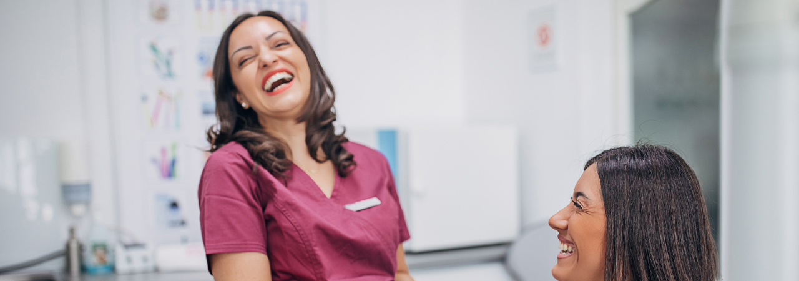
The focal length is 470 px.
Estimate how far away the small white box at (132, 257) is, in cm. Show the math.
Edge pixels: (115, 259), (153, 259)
Physical size ≈ 14.3 cm
Size in pixels = 153 - 115 = 38 px
Depth = focal length × physical size / size in pixels = 470 × 14.3 / 38 = 176.9 cm
